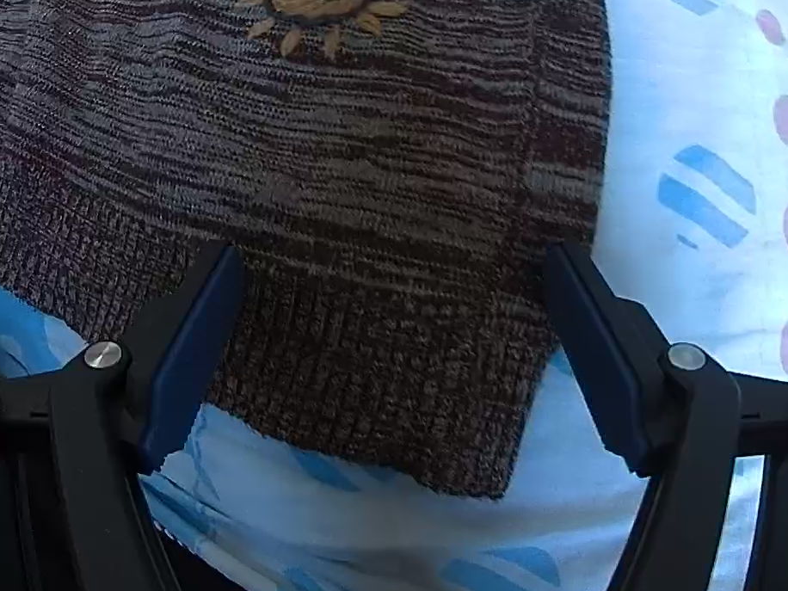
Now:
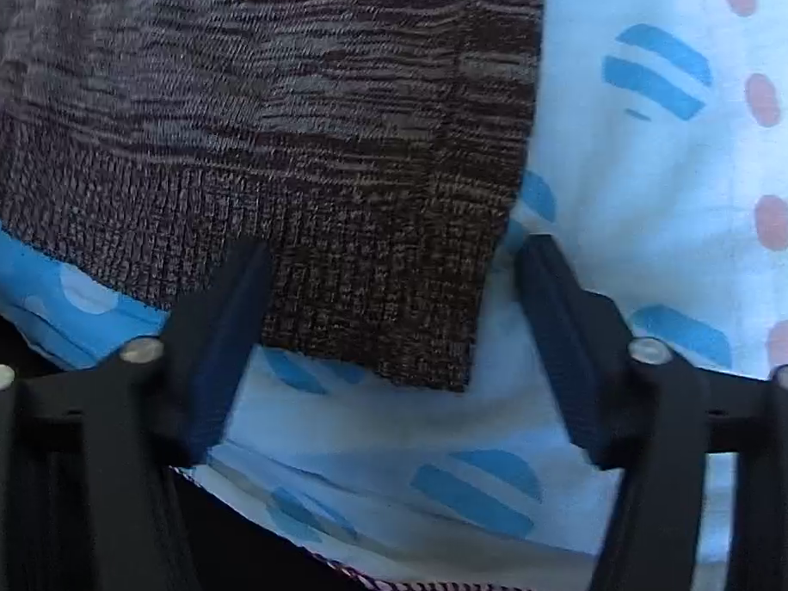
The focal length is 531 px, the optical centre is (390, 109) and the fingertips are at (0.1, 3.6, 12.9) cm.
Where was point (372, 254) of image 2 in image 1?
[422, 367]
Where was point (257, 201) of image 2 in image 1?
[293, 295]
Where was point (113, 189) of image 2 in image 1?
[115, 249]
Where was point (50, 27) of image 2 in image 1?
[45, 42]
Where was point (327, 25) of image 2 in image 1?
[378, 103]
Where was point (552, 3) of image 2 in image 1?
[615, 112]
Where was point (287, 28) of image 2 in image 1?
[331, 99]
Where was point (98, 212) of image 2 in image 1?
[95, 271]
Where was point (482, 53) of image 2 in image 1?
[547, 164]
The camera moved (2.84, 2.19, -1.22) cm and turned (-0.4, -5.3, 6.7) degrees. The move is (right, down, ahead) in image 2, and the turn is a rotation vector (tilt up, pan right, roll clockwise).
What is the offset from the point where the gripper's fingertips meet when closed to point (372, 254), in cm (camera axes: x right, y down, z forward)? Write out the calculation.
In image 1: (422, 367)
Lens distortion: large, but it mostly cancels out here
Without the rotation = (422, 367) rotated by (0.4, 5.3, -6.7) degrees = (502, 357)
Shift in x = 502 - 372 = 130 px
Pixels from centre = 502 - 390 = 112 px
Depth = (focal length * move right - pixels from centre * move ahead) / shift = (531 * 2.84 - 112 * (-1.22)) / 130 = (1508.04 - (-136.64)) / 130 = 1644.68 / 130 = 12.7 cm
Right of the camera = (x - centre x) * depth / focal length = (372 - 390) * 12.7 / 531 = -0.4 cm
Down from the camera = (y - centre y) * depth / focal length = (254 - 109) * 12.7 / 531 = 3.5 cm
From the fingertips = (right, down, depth) - fingertips = (-0.4, 3.5, 12.7) - (0.1, 3.6, 12.9) = (-0.5, -0.1, -0.2) cm
Would the fingertips close on that exact spot? yes
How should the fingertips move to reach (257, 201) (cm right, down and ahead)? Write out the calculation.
In image 1: (293, 295)
Lens distortion: small
Without the rotation = (293, 295) rotated by (0.4, 5.3, -6.7) degrees = (365, 296)
Shift in x = 365 - 257 = 108 px
Pixels from centre = 365 - 390 = -25 px
Depth = (focal length * move right - pixels from centre * move ahead) / shift = (531 * 2.84 - (-25) * (-1.22)) / 108 = (1508.04 - 30.5) / 108 = 1477.54 / 108 = 13.7 cm
Right of the camera ≈ -3.6 cm
Down from the camera ≈ 2.5 cm
From the fingertips = (right, down, depth) - fingertips = (-3.6, 2.5, 13.7) - (0.1, 3.6, 12.9) = (-3.7, -1.1, 0.8) cm
Would the fingertips close on that exact spot? maybe
